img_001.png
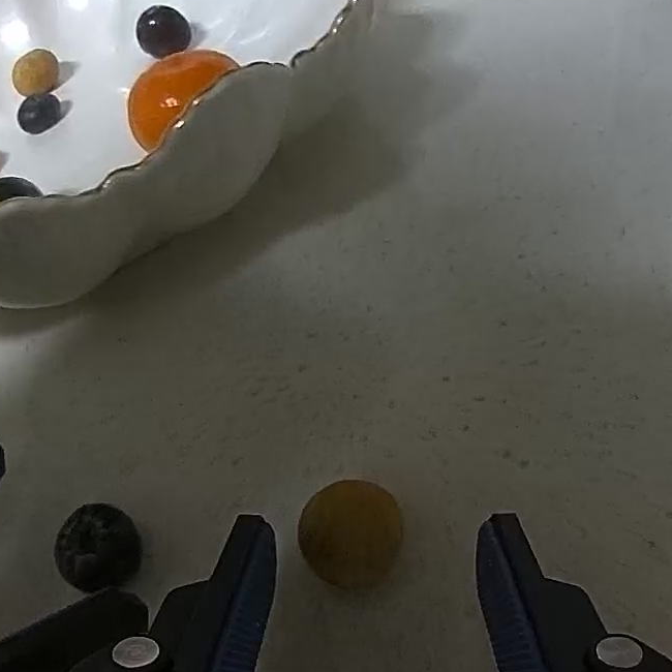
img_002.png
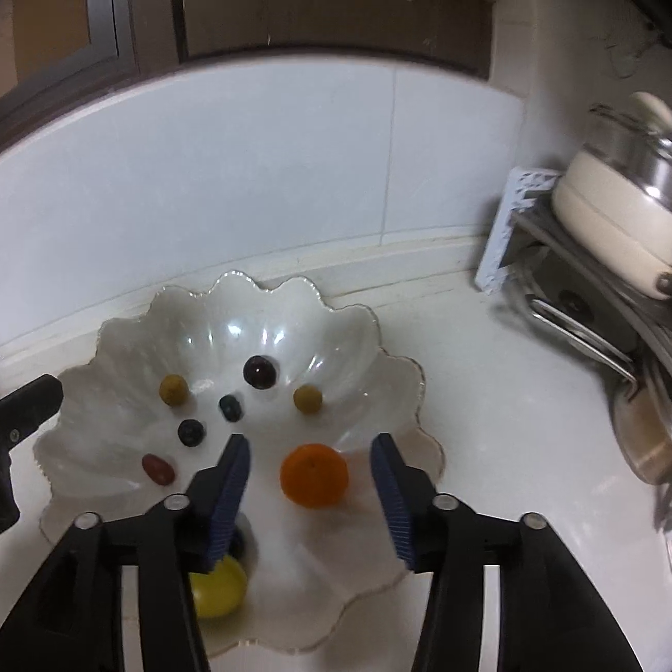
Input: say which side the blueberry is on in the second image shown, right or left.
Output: left
